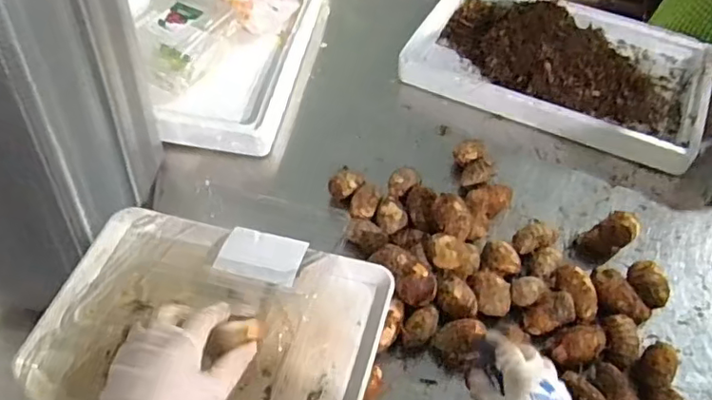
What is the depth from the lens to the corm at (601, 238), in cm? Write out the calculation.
Edge pixels: (577, 258), (637, 217)
Real size across the view ≈ 9.5 cm
Size in pixels = sqrt((637 - 577)^2 + (258 - 217)^2) = 73 px
Focal length ≈ 590 px
Distance = focal length * real size / size in pixels = 590 * 9.5 / 73 = 76.8 cm
